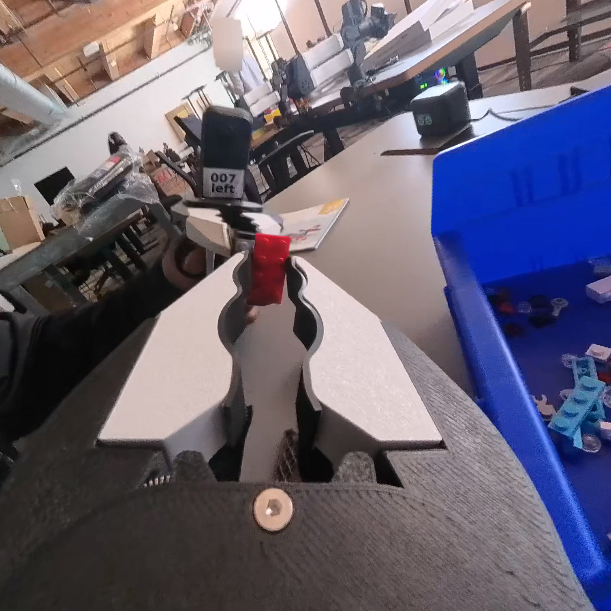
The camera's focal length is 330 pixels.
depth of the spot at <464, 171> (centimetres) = 21.7
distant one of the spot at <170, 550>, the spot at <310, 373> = spot at <310, 373>
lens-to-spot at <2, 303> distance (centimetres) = 244.3
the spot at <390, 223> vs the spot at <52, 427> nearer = spot at <52, 427>
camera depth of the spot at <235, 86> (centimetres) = 269.8
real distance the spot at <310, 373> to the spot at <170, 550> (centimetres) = 4.3
